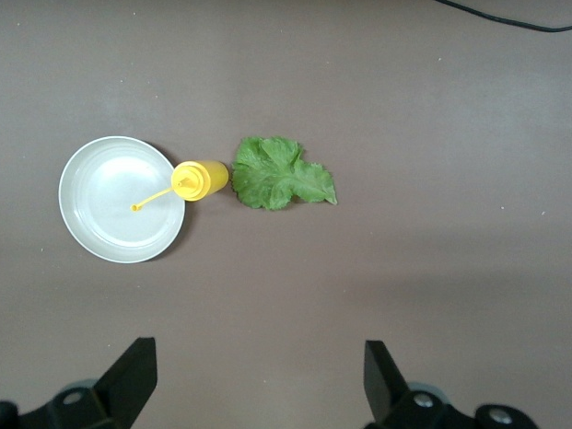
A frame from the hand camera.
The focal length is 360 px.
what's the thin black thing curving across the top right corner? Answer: it looks like a cable.
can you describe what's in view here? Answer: a round white plate, a yellow squeeze bottle and a green leaf sit in a row on a plain grey-brown surface. two black gripper fingers poke in at the bottom, and a dark cable crosses the top right corner.
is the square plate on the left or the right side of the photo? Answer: it's on the left, but it's round
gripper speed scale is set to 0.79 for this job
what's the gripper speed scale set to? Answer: the gripper speed scale is set to 0.79.
Tell me the distance from the viewpoint to the green lettuce leaf at [279, 174]. Report lengths in millimeters. A rough figure will do. Spell it out. Answer: Five hundred fifty millimetres
